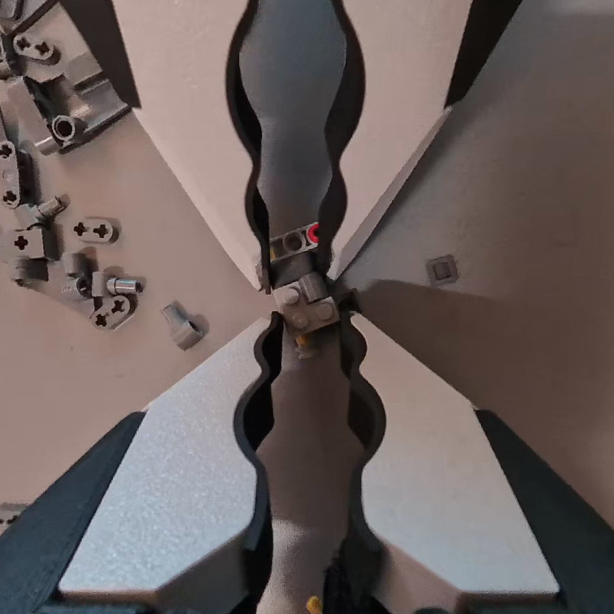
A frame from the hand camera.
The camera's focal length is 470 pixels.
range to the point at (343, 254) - 0.137 m.
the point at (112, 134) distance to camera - 0.177 m.
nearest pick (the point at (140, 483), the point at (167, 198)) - The point at (140, 483).
